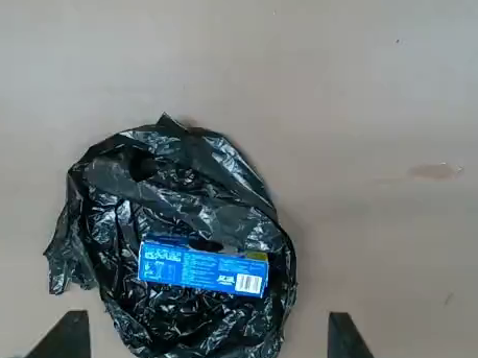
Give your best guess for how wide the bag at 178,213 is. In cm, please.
37.2 centimetres
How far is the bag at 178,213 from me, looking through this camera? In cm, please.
50.9 centimetres
